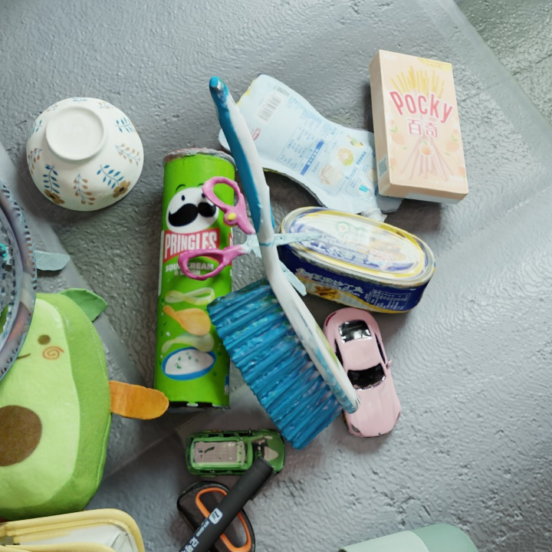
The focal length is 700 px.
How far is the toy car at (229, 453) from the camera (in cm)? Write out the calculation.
Opposite edges: (185, 455), (285, 451)
True size across the line of sight ≈ 9.0 cm
Size in the image = sqrt((285 - 185)^2 + (455 - 451)^2) = 100 px
Depth = focal length * true size / size in the image = 700 * 9.0 / 100 = 63.0 cm
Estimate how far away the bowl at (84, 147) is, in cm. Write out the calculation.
Opposite edges: (25, 154), (143, 154)
True size across the line of sight ≈ 11.4 cm
Size in the image = 143 - 25 = 118 px
Depth = focal length * true size / size in the image = 700 * 11.4 / 118 = 67.6 cm
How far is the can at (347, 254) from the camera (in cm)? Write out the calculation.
Opposite edges: (278, 228), (434, 273)
True size across the line of sight ≈ 15.2 cm
Size in the image = sqrt((434 - 278)^2 + (273 - 228)^2) = 162 px
Depth = focal length * true size / size in the image = 700 * 15.2 / 162 = 65.7 cm
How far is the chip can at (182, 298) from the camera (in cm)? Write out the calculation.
Opposite edges: (198, 148), (190, 407)
True size across the line of sight ≈ 23.8 cm
Size in the image = sqrt((198 - 190)^2 + (407 - 148)^2) = 259 px
Depth = focal length * true size / size in the image = 700 * 23.8 / 259 = 64.3 cm
